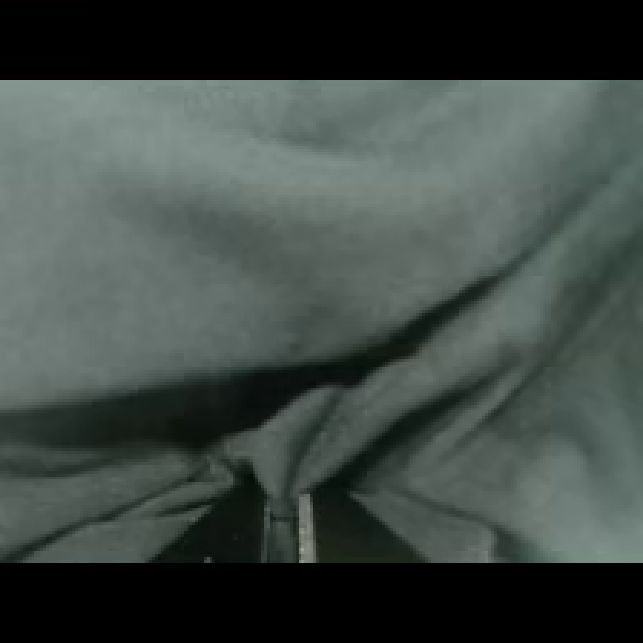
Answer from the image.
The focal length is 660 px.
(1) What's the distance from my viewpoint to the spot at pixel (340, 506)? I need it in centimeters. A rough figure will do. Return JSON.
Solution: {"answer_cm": 16}
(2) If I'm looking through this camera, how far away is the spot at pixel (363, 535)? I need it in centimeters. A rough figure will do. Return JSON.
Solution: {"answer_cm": 14}
